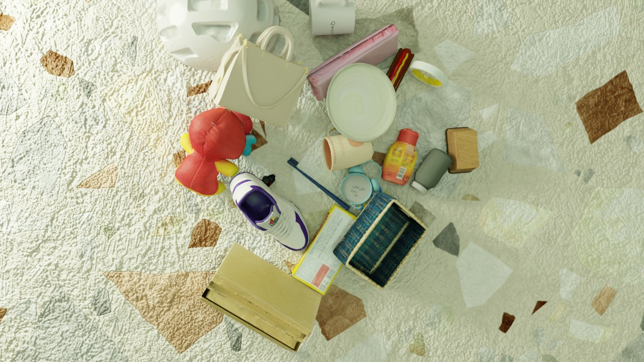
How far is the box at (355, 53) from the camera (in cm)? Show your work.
Edges: (310, 87), (398, 31)
Physical size: about 24.3 cm
Size in the image = sqrt((398 - 310)^2 + (87 - 31)^2) = 104 px
Focal length: about 460 px
Depth = focal length * physical size / size in the image = 460 * 24.3 / 104 = 107.5 cm
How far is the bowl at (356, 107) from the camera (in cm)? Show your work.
Edges: (361, 62), (361, 141)
Physical size: about 18.2 cm
Size in the image = 141 - 62 = 79 px
Depth = focal length * physical size / size in the image = 460 * 18.2 / 79 = 106.0 cm
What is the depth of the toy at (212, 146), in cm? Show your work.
Edges: (223, 108), (197, 193)
Physical size: about 19.8 cm
Size in the image = sqrt((223 - 197)^2 + (193 - 108)^2) = 89 px
Depth = focal length * physical size / size in the image = 460 * 19.8 / 89 = 102.3 cm
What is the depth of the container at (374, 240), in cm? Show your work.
Edges: (405, 206), (356, 273)
Physical size: about 19.3 cm
Size in the image = sqrt((405 - 356)^2 + (273 - 206)^2) = 83 px
Depth = focal length * physical size / size in the image = 460 * 19.3 / 83 = 107.0 cm
